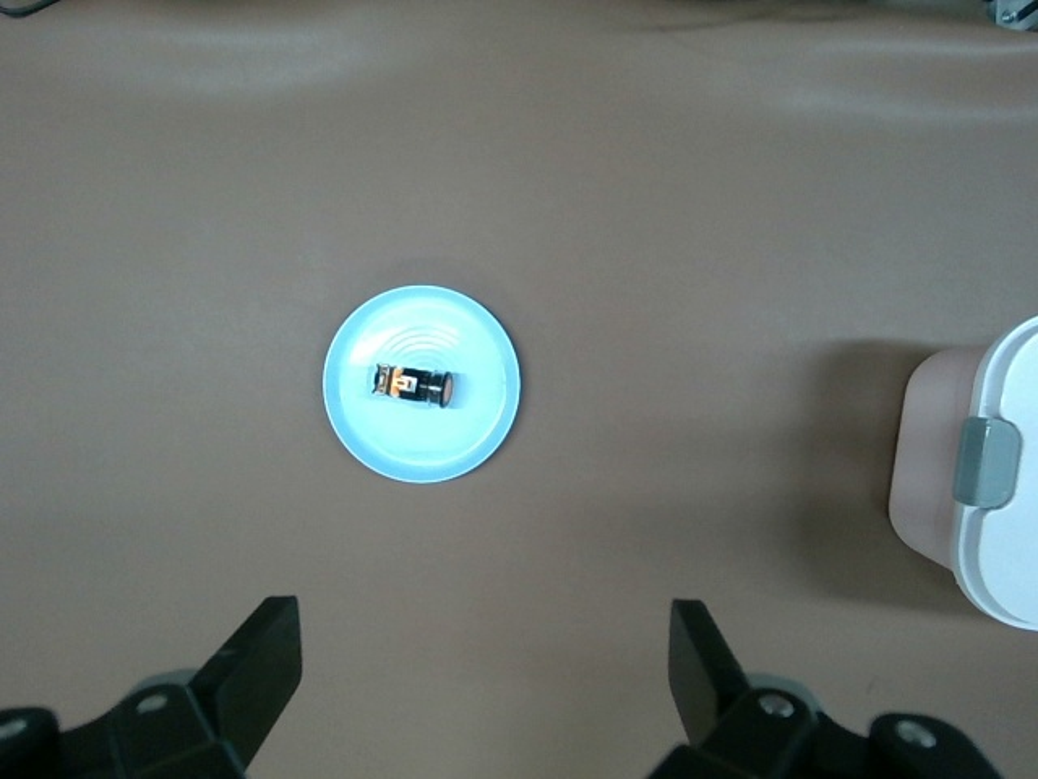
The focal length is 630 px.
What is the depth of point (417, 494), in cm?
61.1
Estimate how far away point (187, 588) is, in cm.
61.6
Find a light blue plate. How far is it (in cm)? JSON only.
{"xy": [430, 328], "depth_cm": 59.9}
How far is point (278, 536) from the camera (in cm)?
61.4
